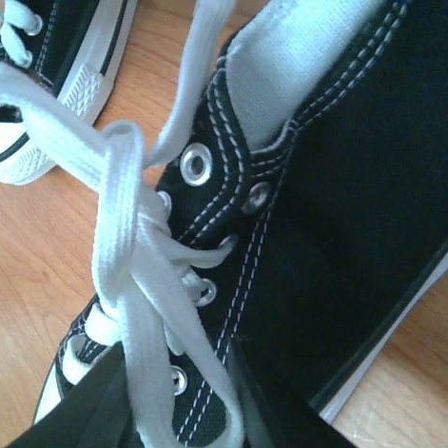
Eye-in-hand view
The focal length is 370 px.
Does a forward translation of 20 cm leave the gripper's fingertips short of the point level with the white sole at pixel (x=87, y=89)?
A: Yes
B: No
B
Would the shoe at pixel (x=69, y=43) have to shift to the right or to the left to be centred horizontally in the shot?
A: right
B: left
A
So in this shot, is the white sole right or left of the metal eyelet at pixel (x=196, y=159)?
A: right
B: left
B
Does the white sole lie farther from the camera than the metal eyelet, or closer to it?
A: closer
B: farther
B
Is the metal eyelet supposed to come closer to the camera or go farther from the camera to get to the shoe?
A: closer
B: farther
B
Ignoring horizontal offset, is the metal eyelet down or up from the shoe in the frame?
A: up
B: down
B
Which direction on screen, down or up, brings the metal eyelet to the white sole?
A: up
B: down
A
